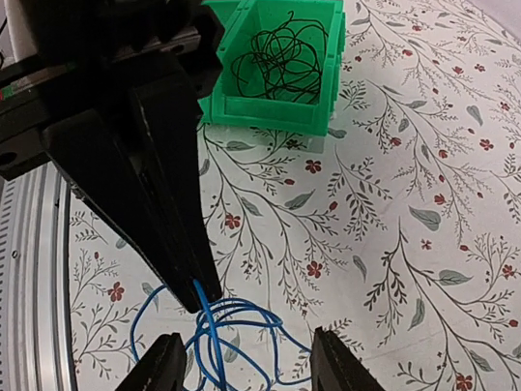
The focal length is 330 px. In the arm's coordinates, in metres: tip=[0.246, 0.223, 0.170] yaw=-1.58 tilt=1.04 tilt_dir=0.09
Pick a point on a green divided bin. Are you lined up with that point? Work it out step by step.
Green divided bin: at (262, 14)
Spot straight below the gripper: (282, 362)
Error right in the image ≈ 0.012 m (as if seen from straight overhead; perspective puts the point's pixel left of the landing spot)
Error up in the image ≈ 0.386 m
Image right, in the arm's axes = (cos(yaw), sin(yaw)) = (cos(-1.58), sin(-1.58)) = (-0.009, -1.000)
Image up, in the arm's axes = (-sin(yaw), cos(yaw)) = (1.000, -0.009)
Move = error right × image right + error up × image up = 0.012 × (-0.009, -1.000) + 0.386 × (1.000, -0.009) = (0.386, -0.015) m
Goal = tip + move = (0.246, 0.223) + (0.386, -0.015) = (0.632, 0.208) m
Length of the move = √(0.386² + (-0.015)²) = 0.386 m
Lined up (within 0.02 m)? 0.386 ≥ 0.02, so no
